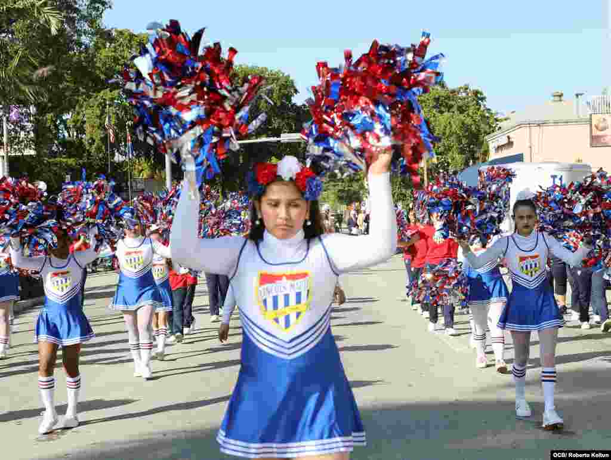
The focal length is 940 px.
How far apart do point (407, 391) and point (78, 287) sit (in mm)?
3214

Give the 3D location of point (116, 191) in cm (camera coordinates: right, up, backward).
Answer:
(-191, 39, -952)

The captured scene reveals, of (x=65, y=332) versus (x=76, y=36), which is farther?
(x=76, y=36)

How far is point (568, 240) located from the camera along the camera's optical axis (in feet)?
29.2

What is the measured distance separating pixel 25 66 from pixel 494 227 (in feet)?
37.0

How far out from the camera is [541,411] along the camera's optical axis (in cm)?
796

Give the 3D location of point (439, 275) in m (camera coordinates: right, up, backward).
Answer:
(1.77, -0.60, -12.43)

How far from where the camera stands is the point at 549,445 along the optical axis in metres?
6.71

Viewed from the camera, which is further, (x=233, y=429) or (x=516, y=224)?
(x=516, y=224)

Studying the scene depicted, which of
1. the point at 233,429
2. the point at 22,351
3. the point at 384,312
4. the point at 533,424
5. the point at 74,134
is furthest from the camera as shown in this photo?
the point at 74,134

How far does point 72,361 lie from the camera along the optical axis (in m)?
8.04

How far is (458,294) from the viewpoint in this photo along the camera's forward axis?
12.0 metres

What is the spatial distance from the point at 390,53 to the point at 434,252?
9225 millimetres

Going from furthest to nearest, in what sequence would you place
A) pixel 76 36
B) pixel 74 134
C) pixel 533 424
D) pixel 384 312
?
pixel 74 134
pixel 76 36
pixel 384 312
pixel 533 424

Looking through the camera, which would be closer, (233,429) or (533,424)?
(233,429)

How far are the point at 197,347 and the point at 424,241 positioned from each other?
3.56 metres

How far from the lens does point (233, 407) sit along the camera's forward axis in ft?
12.7

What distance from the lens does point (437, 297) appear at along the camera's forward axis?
1249 centimetres

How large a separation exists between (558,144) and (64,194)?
48588 mm

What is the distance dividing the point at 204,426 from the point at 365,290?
1483 centimetres

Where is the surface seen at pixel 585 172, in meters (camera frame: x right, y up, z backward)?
(7.77, 1.59, -26.16)

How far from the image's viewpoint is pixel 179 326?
45.4 feet

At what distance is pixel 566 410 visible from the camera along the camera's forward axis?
8016 mm
